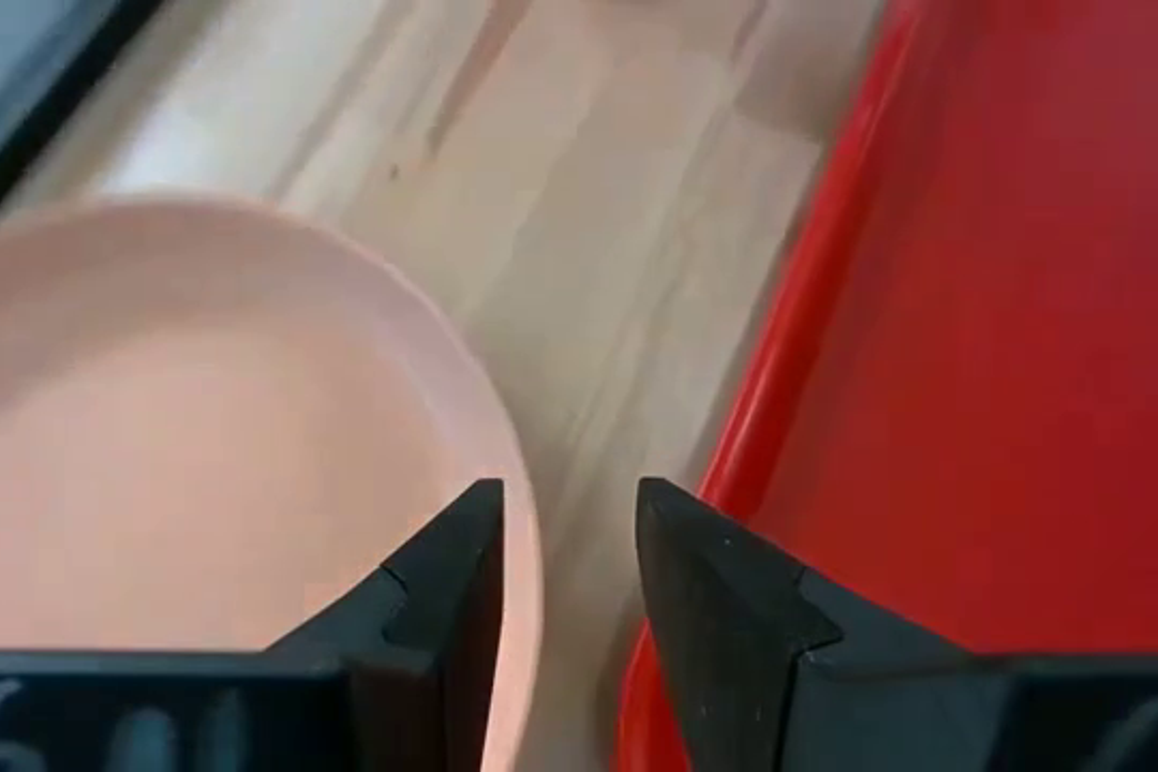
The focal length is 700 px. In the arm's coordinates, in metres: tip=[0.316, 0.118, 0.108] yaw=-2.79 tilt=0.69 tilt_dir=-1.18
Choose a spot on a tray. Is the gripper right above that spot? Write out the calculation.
Tray: pixel (955, 451)
Where the gripper would land: (561, 577)
Error right in the image ≈ 0.134 m
Error up in the image ≈ 0.040 m
Image right, in the arm's axes = (cos(yaw), sin(yaw)) = (cos(-2.79), sin(-2.79)) = (-0.939, -0.344)
Image up, in the arm's axes = (-sin(yaw), cos(yaw)) = (0.344, -0.939)
Move = error right * image right + error up * image up = 0.134 * (-0.939, -0.344) + 0.040 * (0.344, -0.939) = (-0.112, -0.084) m
Goal = tip + move = (0.316, 0.118) + (-0.112, -0.084) = (0.204, 0.034) m
Length of the move = sqrt((-0.112)^2 + (-0.084)^2) = 0.140 m
Lined up (within 0.02 m)? 0.140 >= 0.02, so no
